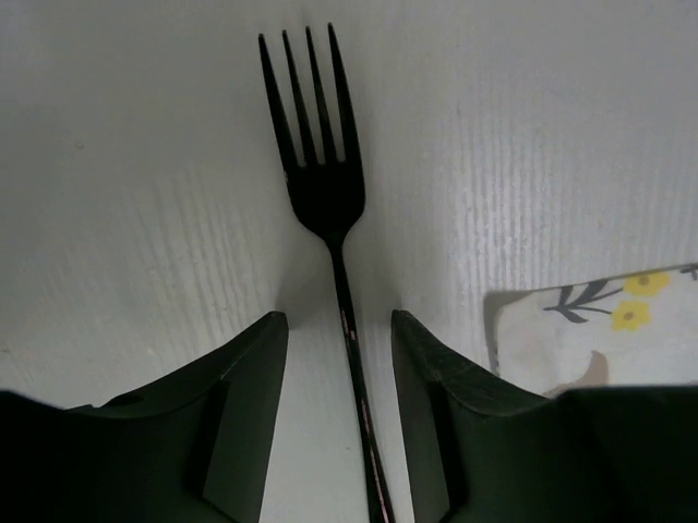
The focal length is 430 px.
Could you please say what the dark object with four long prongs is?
It is a black fork.

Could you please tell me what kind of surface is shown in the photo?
A pale, faintly grained surface.

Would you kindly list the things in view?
A fork, a floral-patterned item and gripper jaws.

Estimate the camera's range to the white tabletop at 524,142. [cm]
12.6 cm.

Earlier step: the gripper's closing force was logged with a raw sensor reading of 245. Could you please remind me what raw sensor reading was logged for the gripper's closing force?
245

